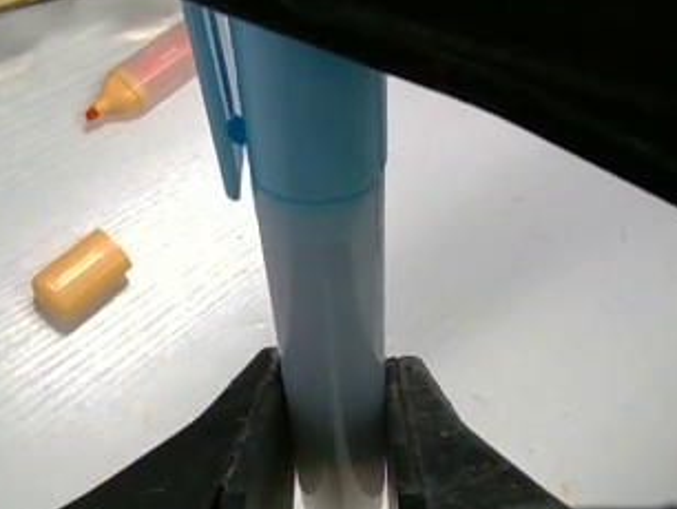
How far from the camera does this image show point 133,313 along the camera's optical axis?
397mm

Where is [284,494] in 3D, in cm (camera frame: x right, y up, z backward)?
(-0.5, -2.4, -8.6)

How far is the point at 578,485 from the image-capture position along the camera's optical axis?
420 mm

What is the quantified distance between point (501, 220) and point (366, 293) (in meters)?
0.372

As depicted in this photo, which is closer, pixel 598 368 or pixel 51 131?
pixel 51 131

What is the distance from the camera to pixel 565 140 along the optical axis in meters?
0.064

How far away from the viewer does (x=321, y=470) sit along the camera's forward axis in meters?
0.130

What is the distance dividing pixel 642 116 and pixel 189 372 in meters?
0.350

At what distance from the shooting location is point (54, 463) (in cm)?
36.3

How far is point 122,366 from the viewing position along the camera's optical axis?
387mm

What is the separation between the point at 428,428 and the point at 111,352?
0.305 metres

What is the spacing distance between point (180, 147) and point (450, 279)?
0.153m

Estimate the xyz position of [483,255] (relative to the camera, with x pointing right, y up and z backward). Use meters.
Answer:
(0.078, -0.001, -0.461)

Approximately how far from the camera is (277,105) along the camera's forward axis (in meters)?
0.091

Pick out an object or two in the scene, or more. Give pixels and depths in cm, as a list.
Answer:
- blue-capped marker [319,173]: 9.6 cm
- uncapped orange marker [144,76]: 43.4 cm

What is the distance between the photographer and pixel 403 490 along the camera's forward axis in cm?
8.6

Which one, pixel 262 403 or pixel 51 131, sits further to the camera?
pixel 51 131

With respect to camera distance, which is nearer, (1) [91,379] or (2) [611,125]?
(2) [611,125]
